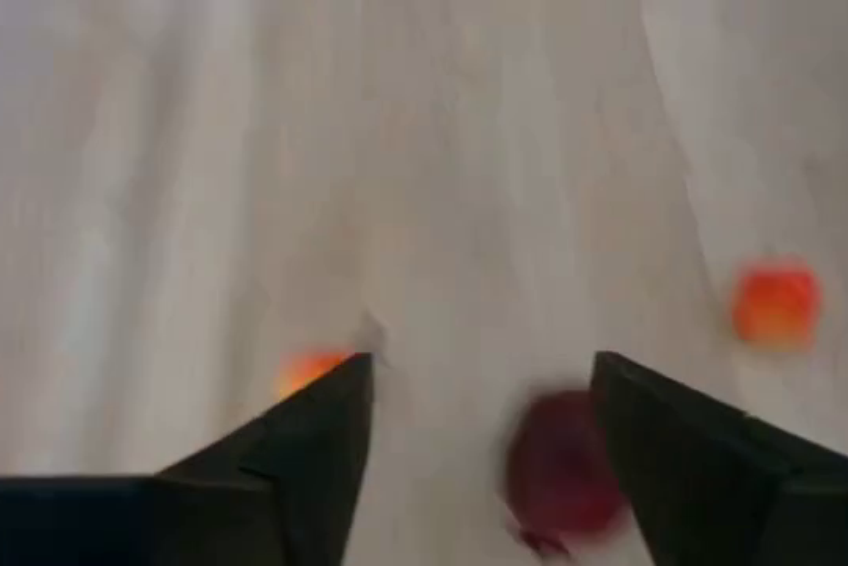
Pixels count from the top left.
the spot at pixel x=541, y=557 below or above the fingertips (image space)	Below
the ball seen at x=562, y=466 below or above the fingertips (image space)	Below
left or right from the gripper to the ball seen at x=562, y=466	Right
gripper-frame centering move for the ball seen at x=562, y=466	34 mm right, then 64 mm down
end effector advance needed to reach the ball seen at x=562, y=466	47 mm
